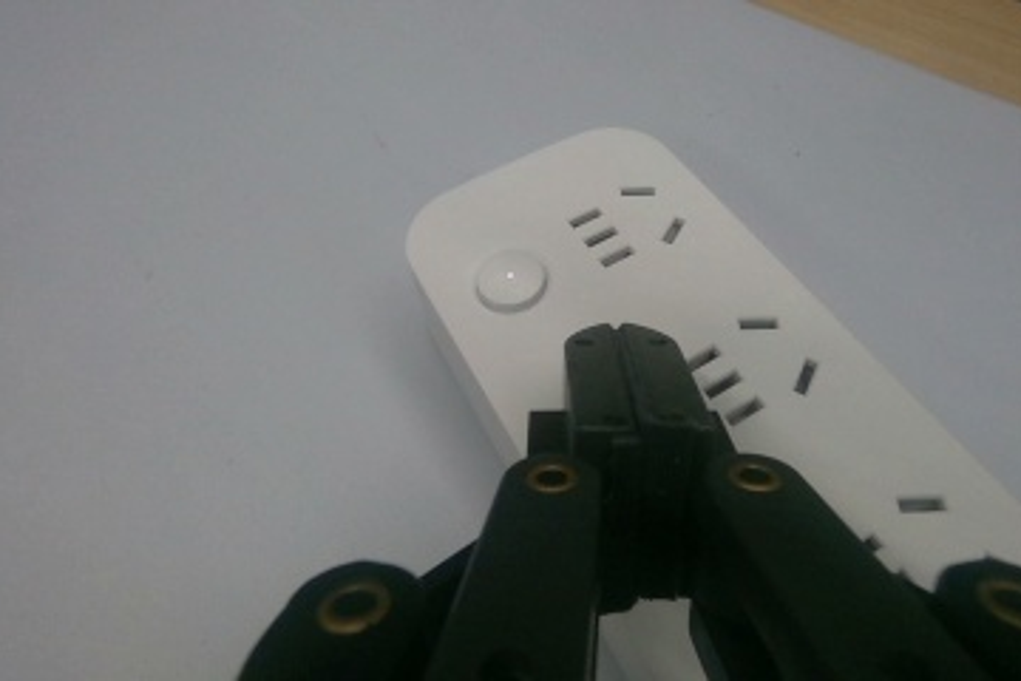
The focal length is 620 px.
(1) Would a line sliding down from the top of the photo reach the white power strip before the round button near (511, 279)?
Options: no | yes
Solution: no
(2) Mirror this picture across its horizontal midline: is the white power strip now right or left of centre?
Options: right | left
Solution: right
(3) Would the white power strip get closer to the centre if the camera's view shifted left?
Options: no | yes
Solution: no
